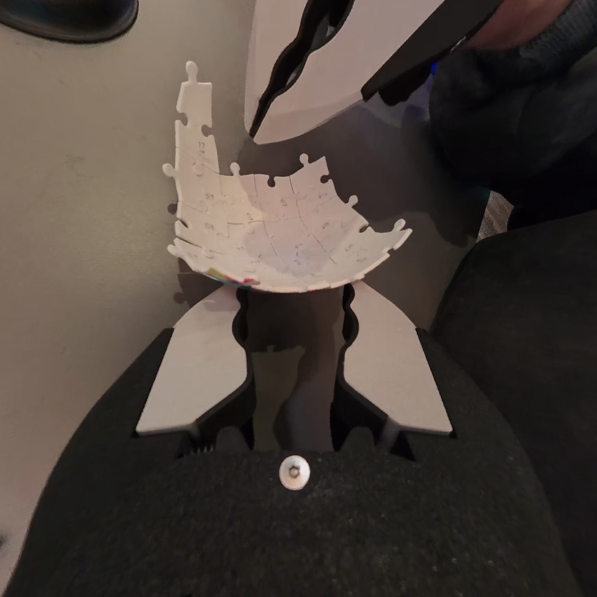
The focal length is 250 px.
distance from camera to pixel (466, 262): 25.4 centimeters
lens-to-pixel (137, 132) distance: 13.4 centimeters
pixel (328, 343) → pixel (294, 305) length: 3.5 centimeters
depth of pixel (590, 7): 12.7 centimeters
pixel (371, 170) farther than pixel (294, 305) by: 5.7 centimeters
